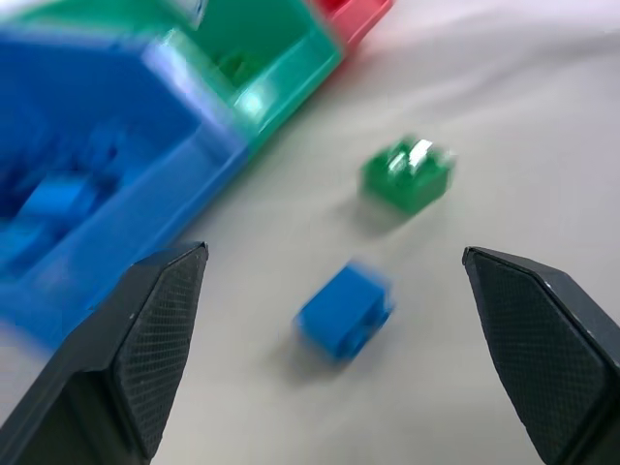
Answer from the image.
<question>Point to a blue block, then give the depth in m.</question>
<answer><345, 311>, 0.138 m</answer>
